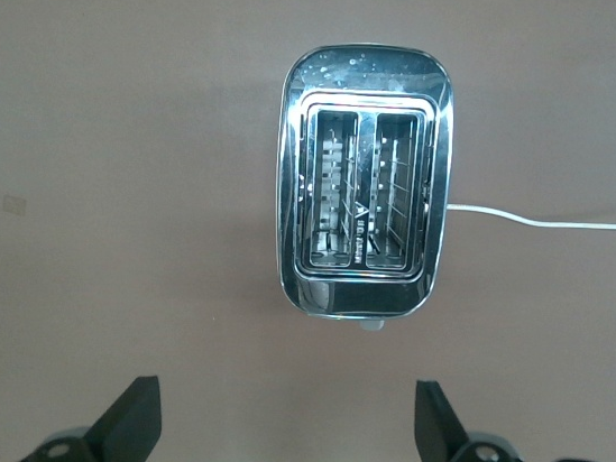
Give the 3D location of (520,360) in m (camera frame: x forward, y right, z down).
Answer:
(0.609, 0.304, 0.186)

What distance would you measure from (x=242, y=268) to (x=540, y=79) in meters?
0.456

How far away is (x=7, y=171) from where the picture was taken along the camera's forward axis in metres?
0.574

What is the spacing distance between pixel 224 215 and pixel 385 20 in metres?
0.319

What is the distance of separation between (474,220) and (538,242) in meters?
0.095

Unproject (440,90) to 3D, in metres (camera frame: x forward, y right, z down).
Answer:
(0.369, 0.114, -0.121)

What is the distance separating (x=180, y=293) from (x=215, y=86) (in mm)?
279

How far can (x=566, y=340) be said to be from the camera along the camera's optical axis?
1.974 feet

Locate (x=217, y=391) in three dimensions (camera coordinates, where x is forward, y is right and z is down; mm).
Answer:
(628, -131, 232)

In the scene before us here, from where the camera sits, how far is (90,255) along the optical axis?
1.947ft

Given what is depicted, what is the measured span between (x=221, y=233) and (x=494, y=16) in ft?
1.446

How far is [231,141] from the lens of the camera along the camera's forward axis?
561 mm

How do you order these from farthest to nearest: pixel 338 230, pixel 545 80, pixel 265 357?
pixel 265 357, pixel 545 80, pixel 338 230

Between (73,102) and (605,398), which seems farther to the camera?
(605,398)

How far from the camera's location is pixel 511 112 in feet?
1.788

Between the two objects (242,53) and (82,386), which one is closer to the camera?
(242,53)

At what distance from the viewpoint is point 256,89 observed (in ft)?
1.798

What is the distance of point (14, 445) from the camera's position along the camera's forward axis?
0.651 meters

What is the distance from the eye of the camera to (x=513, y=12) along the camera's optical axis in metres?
0.522

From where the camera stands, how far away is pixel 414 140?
0.389 metres

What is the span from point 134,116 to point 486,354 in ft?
1.894

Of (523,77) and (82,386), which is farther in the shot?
(82,386)

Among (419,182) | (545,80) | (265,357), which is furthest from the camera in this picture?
(265,357)
